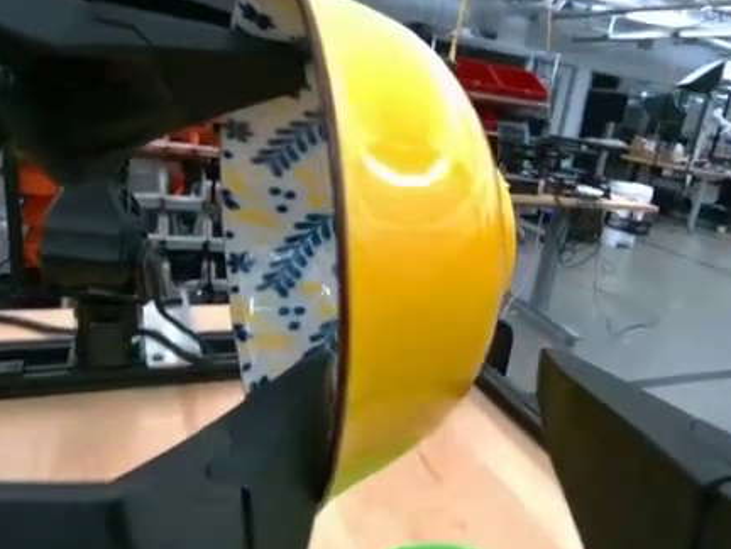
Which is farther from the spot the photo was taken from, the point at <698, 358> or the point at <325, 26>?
The point at <698, 358>

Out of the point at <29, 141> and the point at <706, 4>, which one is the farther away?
The point at <706, 4>

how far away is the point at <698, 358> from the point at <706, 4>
3588 mm

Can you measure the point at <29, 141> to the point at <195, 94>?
50 mm

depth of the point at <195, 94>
150 mm

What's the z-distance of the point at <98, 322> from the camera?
503 mm

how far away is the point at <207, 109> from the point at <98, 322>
412 mm

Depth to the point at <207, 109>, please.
154 mm

